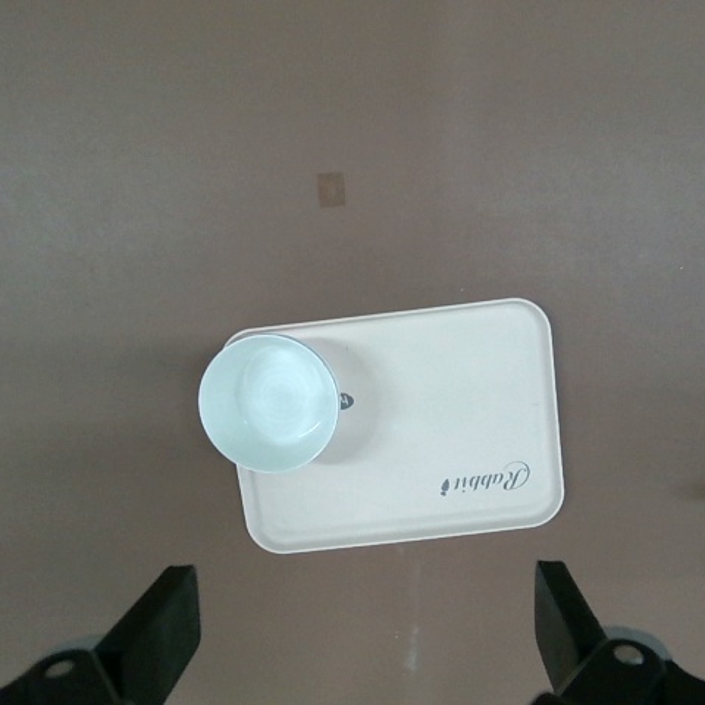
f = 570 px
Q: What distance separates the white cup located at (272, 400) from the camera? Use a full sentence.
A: The camera sees the white cup located at (272, 400) at a depth of 0.522 meters.
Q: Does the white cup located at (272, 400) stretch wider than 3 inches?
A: Yes
